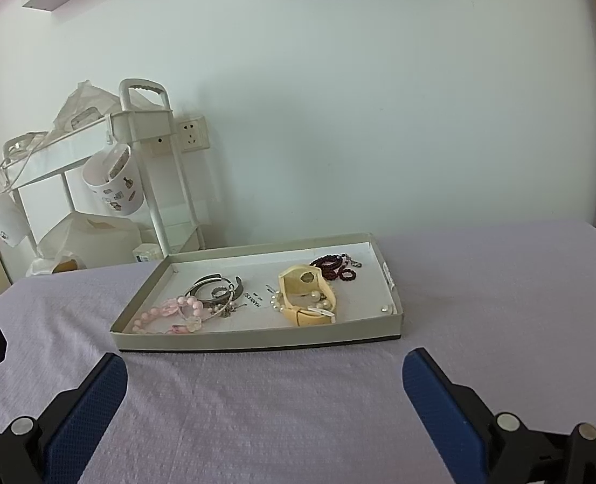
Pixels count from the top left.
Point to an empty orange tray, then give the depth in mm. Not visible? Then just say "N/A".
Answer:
N/A
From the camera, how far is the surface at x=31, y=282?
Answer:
516 millimeters
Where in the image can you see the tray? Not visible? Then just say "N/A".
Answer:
x=390, y=326
